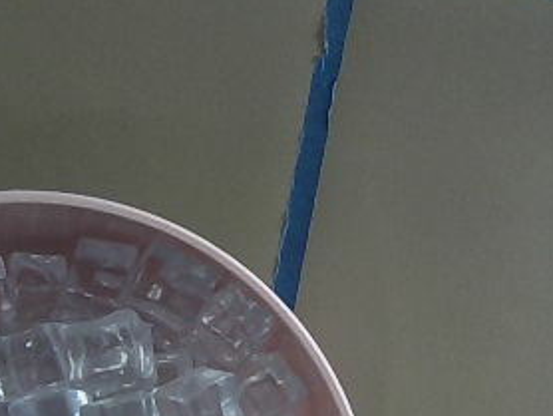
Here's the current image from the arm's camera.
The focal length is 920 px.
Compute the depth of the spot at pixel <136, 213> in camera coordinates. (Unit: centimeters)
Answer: 26.9 centimeters from the camera.
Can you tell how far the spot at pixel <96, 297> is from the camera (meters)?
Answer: Somewhere near 0.314 meters.
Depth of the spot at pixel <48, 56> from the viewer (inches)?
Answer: 14.7 inches or so.
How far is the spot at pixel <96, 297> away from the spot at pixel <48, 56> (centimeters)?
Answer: Roughly 10.9 centimeters in a straight line.
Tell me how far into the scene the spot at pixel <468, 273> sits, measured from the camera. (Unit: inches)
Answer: 14.1 inches from the camera.
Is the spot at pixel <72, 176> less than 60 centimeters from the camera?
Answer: yes
